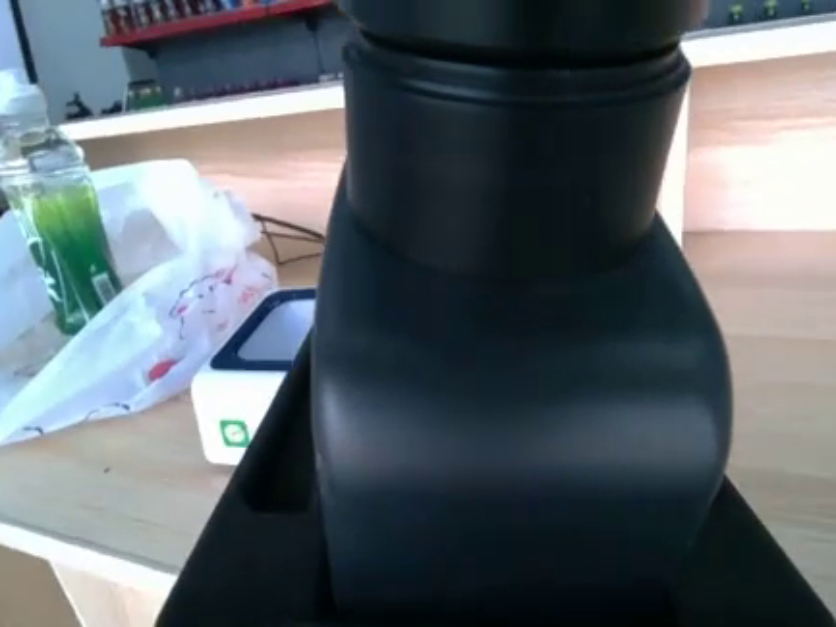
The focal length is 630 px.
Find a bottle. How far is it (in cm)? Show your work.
Location: (39, 157)
Endpoints: (15, 211), (90, 180)
Size in pixels = √((90 - 15)² + (211 - 180)²) = 81 px
Actual size ≈ 6.4 cm
Depth = focal length × actual size / size in pixels = 630 × 6.4 / 81 = 49.8 cm
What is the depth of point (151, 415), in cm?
43.3
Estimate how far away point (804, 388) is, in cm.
35.8
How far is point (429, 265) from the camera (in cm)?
6.5
